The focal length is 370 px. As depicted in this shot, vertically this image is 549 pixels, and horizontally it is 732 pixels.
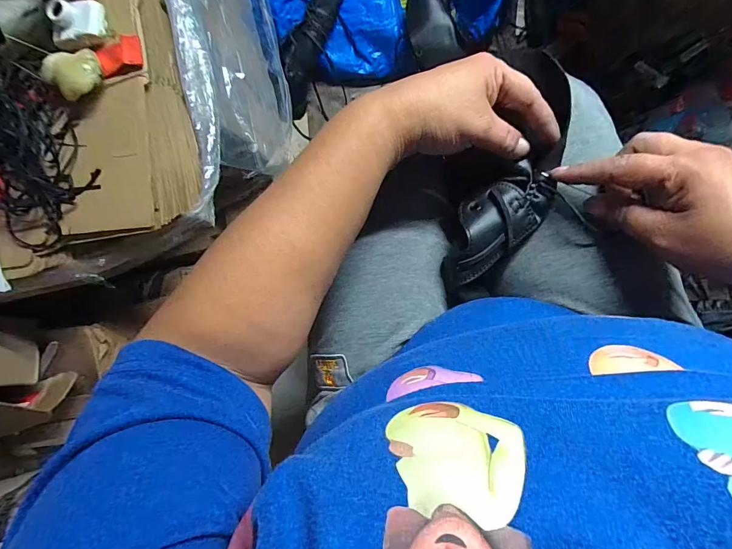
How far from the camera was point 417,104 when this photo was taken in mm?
230

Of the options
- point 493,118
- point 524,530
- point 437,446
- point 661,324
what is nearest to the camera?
point 524,530

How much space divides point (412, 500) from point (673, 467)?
81 millimetres

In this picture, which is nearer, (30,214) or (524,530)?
(524,530)

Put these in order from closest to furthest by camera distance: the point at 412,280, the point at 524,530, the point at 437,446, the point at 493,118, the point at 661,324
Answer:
the point at 524,530 → the point at 437,446 → the point at 661,324 → the point at 493,118 → the point at 412,280

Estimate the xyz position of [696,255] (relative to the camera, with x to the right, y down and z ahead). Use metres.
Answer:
(0.197, -0.011, 0.220)

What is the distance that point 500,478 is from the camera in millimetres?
122

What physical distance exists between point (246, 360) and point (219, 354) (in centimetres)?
1.5

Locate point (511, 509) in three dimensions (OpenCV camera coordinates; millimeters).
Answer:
(45, 72, 114)

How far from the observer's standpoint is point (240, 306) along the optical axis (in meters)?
0.209

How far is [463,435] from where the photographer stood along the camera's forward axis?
0.464 ft

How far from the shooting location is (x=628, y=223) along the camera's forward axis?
24.9 centimetres

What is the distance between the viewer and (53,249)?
0.322m

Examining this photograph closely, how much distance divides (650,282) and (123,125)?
44.3 centimetres

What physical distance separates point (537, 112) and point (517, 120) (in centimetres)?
1.4

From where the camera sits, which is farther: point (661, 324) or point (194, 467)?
point (661, 324)

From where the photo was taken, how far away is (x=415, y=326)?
0.306 metres

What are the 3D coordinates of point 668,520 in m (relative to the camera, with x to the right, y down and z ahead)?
(0.087, 0.071, 0.107)

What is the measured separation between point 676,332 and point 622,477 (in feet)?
0.399

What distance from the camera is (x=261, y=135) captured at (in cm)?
47.9

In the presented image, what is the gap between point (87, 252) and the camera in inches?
12.95

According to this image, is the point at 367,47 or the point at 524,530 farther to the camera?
the point at 367,47
